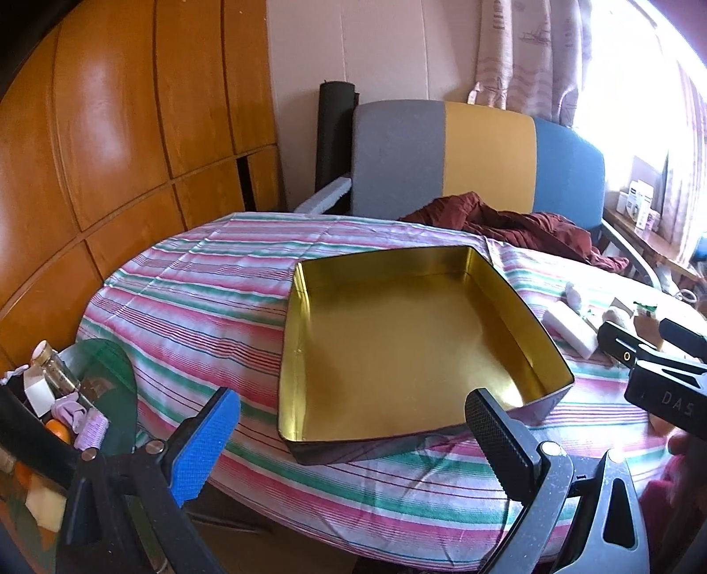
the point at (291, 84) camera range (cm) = 104
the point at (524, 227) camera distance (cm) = 59
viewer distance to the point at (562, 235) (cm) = 55
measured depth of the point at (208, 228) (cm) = 70
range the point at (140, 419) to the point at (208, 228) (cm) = 61
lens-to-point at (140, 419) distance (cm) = 25
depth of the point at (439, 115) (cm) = 83
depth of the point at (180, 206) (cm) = 79
